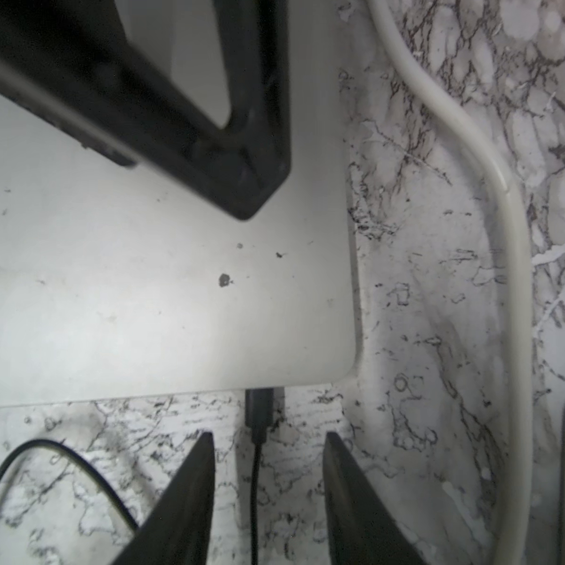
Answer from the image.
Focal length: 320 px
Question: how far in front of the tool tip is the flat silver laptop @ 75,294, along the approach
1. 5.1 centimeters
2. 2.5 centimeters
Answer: 2.

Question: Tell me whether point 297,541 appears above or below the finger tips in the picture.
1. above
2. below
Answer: 2.

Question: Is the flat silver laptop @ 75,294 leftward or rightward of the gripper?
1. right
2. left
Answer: 2.

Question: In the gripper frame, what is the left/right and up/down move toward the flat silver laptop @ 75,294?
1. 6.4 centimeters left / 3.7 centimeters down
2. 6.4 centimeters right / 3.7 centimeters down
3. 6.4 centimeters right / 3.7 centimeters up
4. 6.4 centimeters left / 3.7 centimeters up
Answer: 4.

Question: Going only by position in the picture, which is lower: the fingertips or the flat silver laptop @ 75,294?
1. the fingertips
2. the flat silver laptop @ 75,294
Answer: 1.

